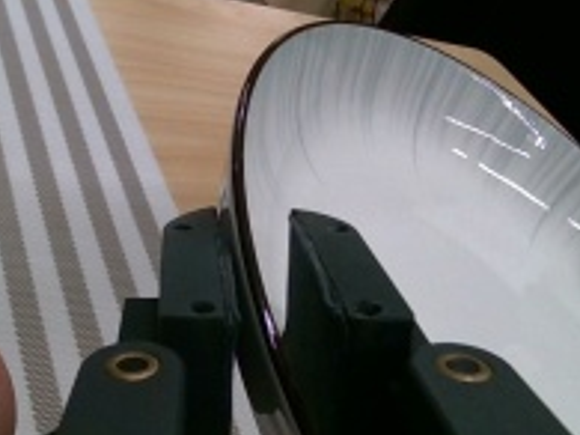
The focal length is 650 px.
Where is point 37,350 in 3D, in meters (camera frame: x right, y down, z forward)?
(-0.097, 0.051, 0.237)

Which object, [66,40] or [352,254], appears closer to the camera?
[352,254]

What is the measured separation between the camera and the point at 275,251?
0.448ft

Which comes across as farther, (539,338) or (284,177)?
(539,338)

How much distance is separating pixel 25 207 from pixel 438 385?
0.253m

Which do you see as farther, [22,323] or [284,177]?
[22,323]

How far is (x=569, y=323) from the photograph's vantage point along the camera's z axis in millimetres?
196

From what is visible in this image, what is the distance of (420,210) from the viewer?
19.1cm

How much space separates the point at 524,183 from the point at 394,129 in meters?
0.048

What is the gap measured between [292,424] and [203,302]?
1.8 cm

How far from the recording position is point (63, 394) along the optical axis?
0.230m

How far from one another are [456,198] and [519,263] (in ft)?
0.087

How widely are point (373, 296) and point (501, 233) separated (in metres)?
0.135

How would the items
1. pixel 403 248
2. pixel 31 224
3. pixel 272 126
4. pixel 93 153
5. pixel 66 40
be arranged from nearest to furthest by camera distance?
pixel 272 126 → pixel 403 248 → pixel 31 224 → pixel 93 153 → pixel 66 40

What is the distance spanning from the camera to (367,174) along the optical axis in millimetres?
184

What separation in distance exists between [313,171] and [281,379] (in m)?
0.095

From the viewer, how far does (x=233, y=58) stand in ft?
1.554

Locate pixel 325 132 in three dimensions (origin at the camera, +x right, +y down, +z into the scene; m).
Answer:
(0.009, -0.022, 0.176)

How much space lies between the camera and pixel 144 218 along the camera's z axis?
314mm

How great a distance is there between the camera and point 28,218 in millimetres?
277

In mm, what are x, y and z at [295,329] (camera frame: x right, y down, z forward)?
(1, 16, 95)

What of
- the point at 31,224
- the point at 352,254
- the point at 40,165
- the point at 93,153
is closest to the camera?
the point at 352,254

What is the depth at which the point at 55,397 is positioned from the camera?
0.227m
